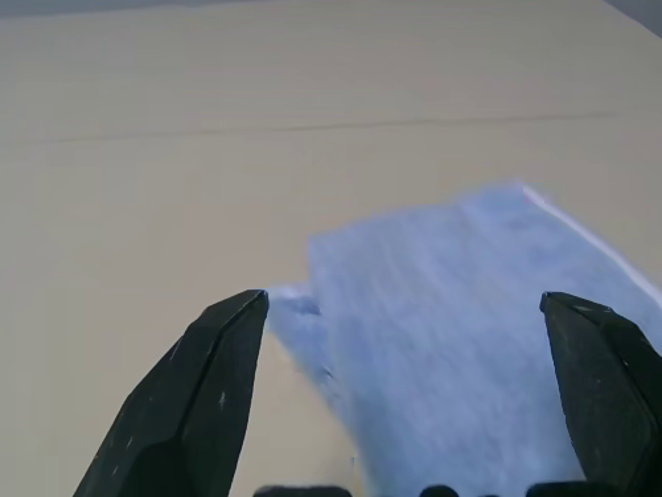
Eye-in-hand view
- Could you estimate how far the spot at pixel (105,387) is from the camera?
- roughly 23.5 centimetres
- What's the distance from my viewpoint to the spot at pixel (147,495)?
- roughly 7.4 centimetres
- So is the spot at pixel (144,317) further from the camera than 10 centimetres, would you say? (Y/N)
- Y
